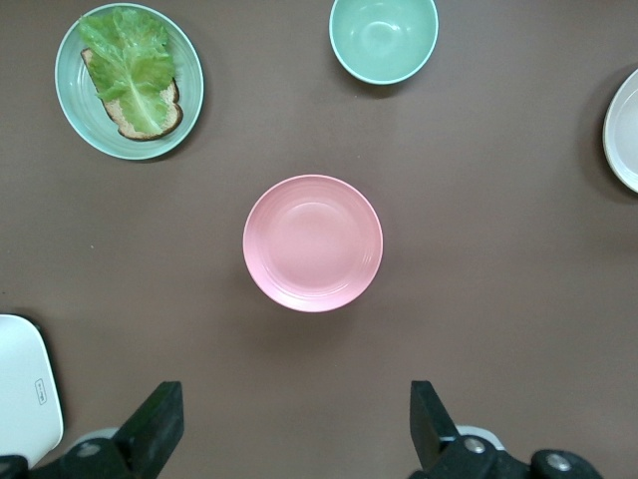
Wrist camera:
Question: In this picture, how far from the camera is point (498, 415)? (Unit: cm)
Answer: 61.0 centimetres.

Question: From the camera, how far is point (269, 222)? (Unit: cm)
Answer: 56.4 centimetres.

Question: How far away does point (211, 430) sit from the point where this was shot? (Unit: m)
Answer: 0.622 metres.

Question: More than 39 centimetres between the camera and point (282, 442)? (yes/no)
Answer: Yes.

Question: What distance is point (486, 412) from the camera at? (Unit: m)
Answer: 0.610 metres.

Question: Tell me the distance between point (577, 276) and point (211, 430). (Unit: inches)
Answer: 24.3 inches.

